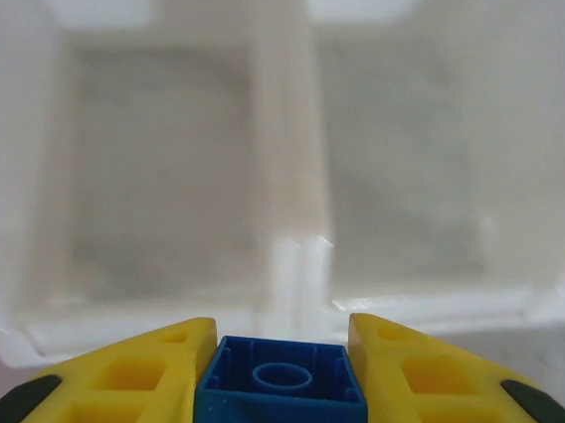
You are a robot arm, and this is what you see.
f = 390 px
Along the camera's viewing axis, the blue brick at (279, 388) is 74 millimetres out.
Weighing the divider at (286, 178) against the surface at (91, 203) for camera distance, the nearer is the divider at (286, 178).
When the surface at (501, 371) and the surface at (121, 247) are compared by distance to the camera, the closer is the surface at (501, 371).
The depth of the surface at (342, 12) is 225 millimetres.
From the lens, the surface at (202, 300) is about 200 millimetres away.
